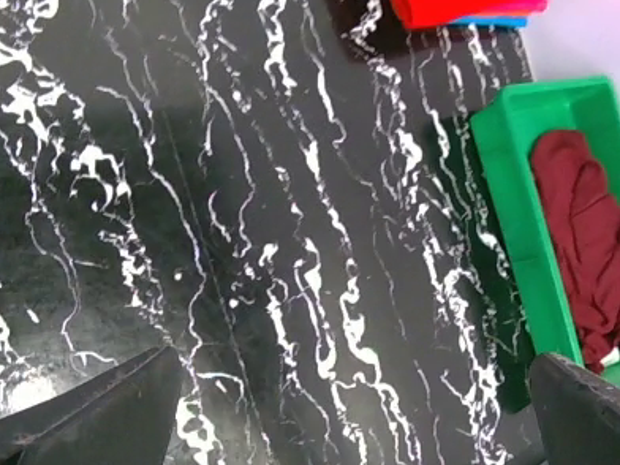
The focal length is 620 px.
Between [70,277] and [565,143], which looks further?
[565,143]

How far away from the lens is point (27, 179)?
0.42 m

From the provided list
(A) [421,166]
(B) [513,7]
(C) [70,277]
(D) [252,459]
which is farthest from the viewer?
(B) [513,7]

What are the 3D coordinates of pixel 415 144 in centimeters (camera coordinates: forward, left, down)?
(64.2, -11.0, -9.0)

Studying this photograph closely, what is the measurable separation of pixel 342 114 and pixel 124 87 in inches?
8.04

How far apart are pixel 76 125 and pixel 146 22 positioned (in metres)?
0.10

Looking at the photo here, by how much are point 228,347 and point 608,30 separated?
25.25 inches

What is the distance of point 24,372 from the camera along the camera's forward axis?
0.40 meters

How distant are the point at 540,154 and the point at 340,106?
0.959ft

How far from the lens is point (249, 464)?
18.39 inches

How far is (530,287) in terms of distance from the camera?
671 millimetres

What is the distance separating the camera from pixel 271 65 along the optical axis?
0.56 m

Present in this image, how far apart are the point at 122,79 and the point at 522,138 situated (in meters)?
0.47

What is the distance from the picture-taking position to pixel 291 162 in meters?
0.55

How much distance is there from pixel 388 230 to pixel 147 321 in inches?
9.91

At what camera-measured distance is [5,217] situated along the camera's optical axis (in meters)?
0.41

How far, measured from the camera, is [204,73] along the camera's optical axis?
0.52 meters

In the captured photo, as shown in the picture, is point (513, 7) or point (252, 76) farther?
point (513, 7)

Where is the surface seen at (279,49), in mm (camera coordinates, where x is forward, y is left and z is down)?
(566, 26, -161)

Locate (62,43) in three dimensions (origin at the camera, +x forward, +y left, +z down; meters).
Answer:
(0.458, 0.172, -0.131)

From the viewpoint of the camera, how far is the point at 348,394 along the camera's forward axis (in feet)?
1.75

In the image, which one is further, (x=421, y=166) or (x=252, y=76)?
(x=421, y=166)

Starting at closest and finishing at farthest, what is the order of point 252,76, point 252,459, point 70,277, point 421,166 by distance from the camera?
point 70,277, point 252,459, point 252,76, point 421,166
